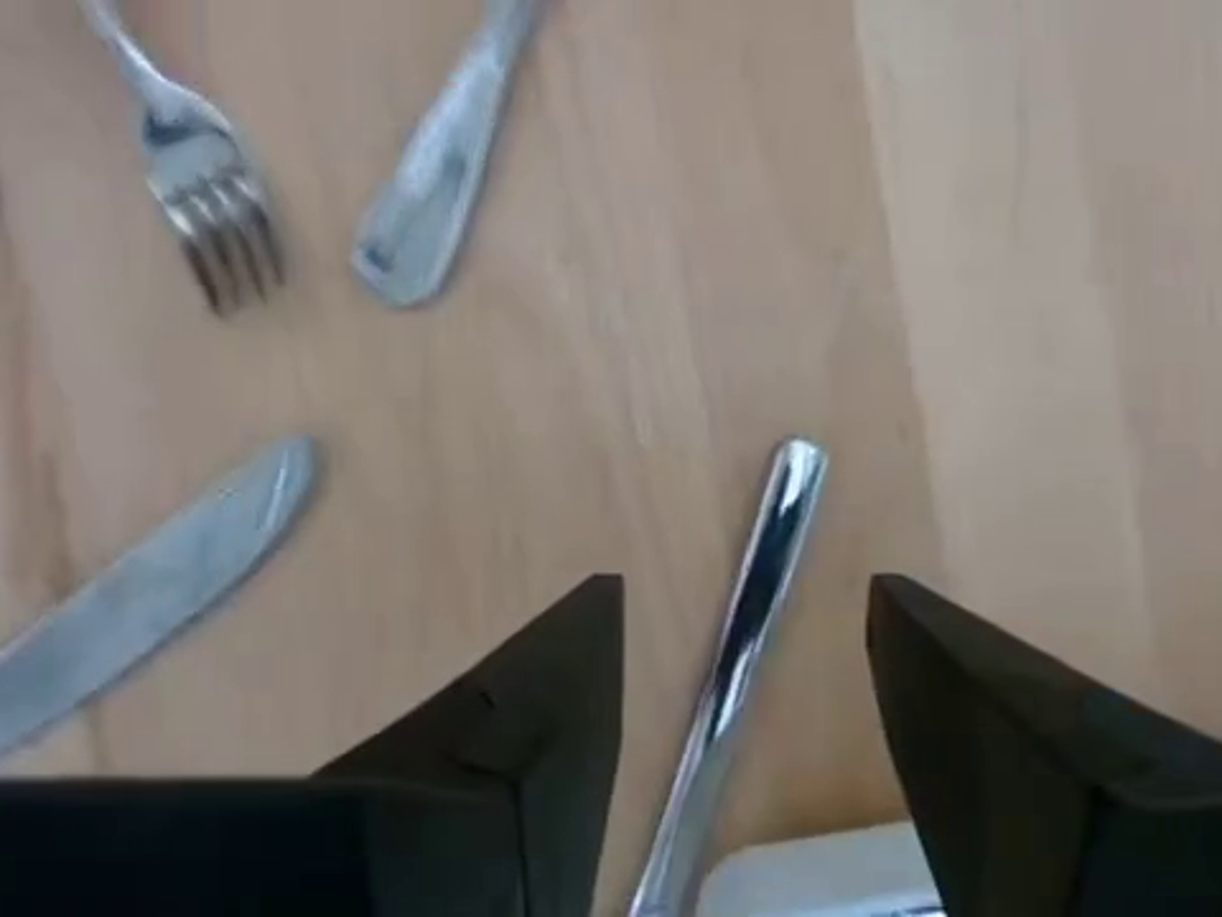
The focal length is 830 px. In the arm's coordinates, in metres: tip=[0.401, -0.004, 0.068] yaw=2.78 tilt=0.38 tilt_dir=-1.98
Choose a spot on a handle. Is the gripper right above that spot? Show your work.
Handle: at (759, 599)
Where the gripper would land: (713, 556)
Gap right in the picture: about 0.011 m
Gap up in the picture: about -0.010 m
Picture right, in the arm's axes = (cos(yaw), sin(yaw)) = (cos(2.78), sin(2.78)) = (-0.935, 0.354)
Picture up, in the arm's axes = (-sin(yaw), cos(yaw)) = (-0.354, -0.935)
Move = gap right * picture right + gap up * picture up = 0.011 * (-0.935, 0.354) + (-0.010) * (-0.354, -0.935) = (-0.007, 0.013) m
Goal = tip + move = (0.401, -0.004) + (-0.007, 0.013) = (0.394, 0.009) m
Distance to move = sqrt((-0.007)^2 + 0.013^2) = 0.015 m
Lined up (within 0.02 m)? 0.015 < 0.02, so yes
